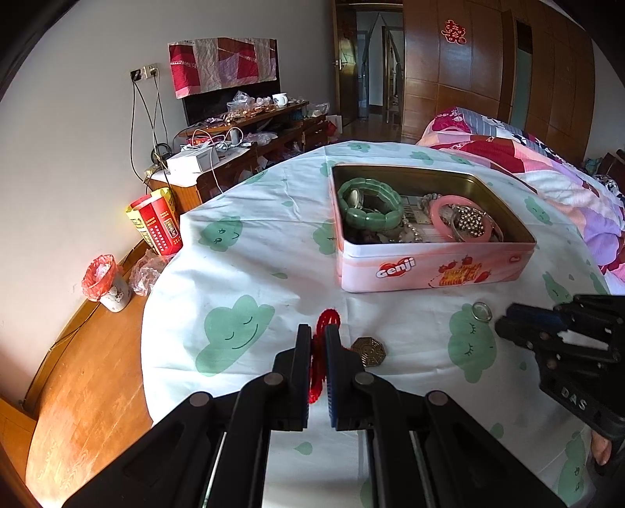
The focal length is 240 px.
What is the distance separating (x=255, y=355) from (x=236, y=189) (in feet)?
0.831

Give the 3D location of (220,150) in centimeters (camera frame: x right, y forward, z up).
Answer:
(-47.3, 102.8, 59.3)

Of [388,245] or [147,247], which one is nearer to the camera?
[388,245]

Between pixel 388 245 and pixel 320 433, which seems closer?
pixel 320 433

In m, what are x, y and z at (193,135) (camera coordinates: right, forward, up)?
(-0.692, 1.083, 0.762)

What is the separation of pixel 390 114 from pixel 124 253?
438.8cm

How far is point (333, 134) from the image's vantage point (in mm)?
2350

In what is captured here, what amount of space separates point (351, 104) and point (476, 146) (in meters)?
3.100

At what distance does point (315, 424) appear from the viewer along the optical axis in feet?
0.361

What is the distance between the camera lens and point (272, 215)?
258 mm

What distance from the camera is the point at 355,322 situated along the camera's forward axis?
16.5cm

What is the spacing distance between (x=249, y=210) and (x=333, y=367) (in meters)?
0.222

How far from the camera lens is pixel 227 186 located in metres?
1.097

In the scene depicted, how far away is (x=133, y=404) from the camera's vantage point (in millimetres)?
615

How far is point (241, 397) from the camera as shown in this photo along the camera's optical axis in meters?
0.064

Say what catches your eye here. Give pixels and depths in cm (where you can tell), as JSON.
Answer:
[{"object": "green bead bracelet", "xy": [368, 207]}, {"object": "small bin", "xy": [103, 281]}, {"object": "pink quilt", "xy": [547, 163]}, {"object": "open pink tin", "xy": [429, 266], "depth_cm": 16.9}, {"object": "cluttered sideboard", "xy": [242, 148], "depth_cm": 107.7}, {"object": "pink bangle", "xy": [465, 217]}]

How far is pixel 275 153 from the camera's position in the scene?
1.449 metres

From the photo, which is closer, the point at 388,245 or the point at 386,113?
the point at 388,245
